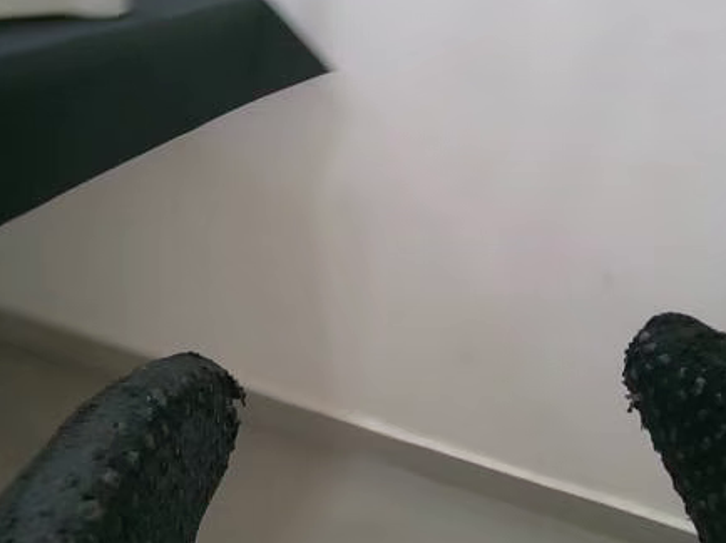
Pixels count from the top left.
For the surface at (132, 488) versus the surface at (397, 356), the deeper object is the surface at (397, 356).
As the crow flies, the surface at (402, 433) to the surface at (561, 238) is 0.376 m.
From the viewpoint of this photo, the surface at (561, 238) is 0.768 m away.
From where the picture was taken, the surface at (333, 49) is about 0.723 m away.
